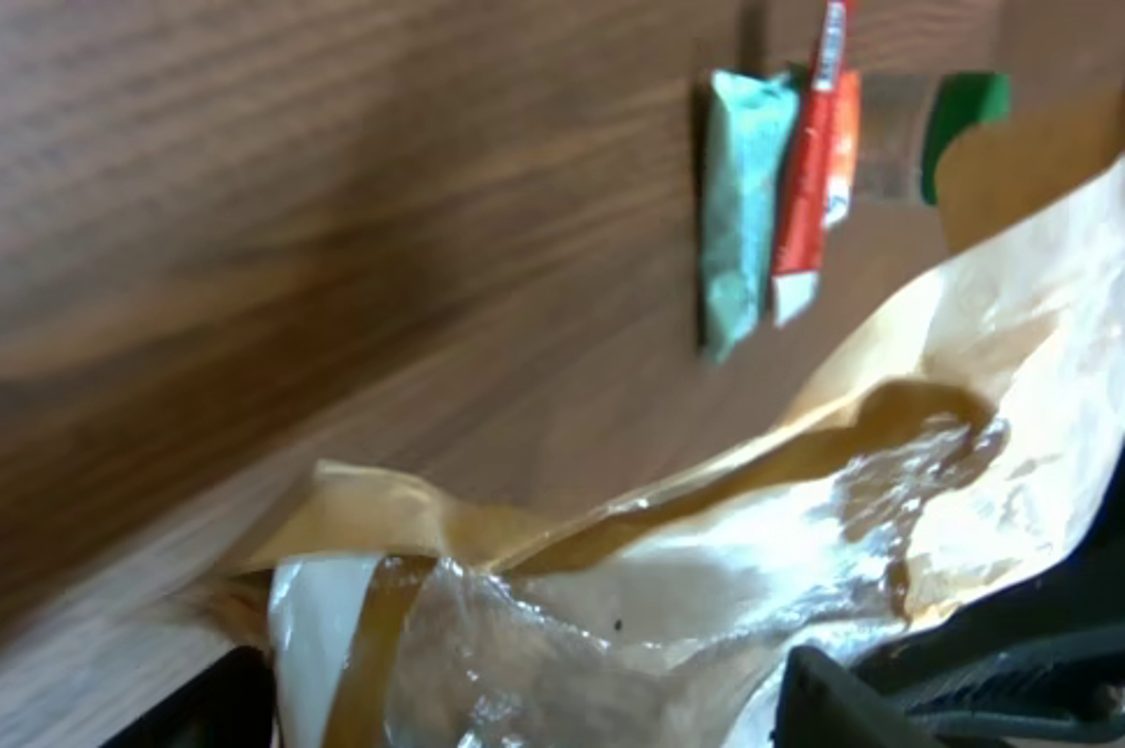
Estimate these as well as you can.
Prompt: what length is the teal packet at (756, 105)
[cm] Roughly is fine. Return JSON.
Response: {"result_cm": 11}

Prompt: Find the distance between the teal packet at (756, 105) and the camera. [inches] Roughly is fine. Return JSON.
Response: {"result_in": 12}

